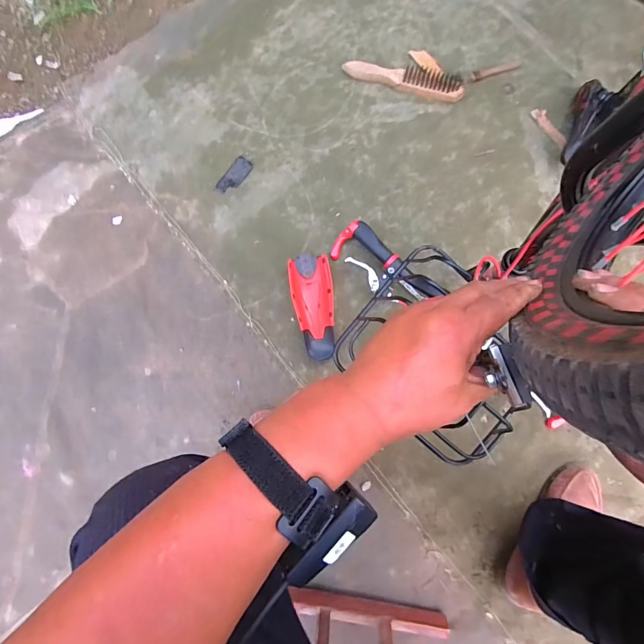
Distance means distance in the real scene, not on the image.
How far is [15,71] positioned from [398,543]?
3.959 ft

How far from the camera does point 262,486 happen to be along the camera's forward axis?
8.56 inches

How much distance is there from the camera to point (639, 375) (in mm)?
121

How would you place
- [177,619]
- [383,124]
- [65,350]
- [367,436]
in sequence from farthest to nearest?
[383,124] → [65,350] → [367,436] → [177,619]

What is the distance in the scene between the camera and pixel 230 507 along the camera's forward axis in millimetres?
207

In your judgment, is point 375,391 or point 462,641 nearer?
point 375,391

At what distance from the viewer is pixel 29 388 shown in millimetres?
729

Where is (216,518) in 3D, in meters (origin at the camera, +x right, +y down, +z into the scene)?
(-0.056, 0.104, 0.204)

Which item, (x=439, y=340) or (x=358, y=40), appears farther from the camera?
(x=358, y=40)

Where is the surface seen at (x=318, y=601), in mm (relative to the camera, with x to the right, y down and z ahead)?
(-6, 481, 666)

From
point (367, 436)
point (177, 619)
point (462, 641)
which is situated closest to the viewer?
point (177, 619)

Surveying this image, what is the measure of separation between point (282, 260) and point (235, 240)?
4.09 inches

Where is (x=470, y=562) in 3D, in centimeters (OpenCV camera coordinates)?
(26.5, 43.1, 69.4)

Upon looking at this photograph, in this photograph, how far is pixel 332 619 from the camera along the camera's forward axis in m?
0.64

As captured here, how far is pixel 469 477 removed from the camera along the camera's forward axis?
717mm

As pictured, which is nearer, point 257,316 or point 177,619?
point 177,619

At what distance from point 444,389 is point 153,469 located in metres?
0.24

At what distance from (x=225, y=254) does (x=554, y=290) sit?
622 millimetres

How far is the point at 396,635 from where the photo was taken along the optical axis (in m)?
0.63

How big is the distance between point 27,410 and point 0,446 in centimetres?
7.8

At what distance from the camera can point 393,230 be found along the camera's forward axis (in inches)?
30.68

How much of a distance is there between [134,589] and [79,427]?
0.65 meters

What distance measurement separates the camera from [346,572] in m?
0.69
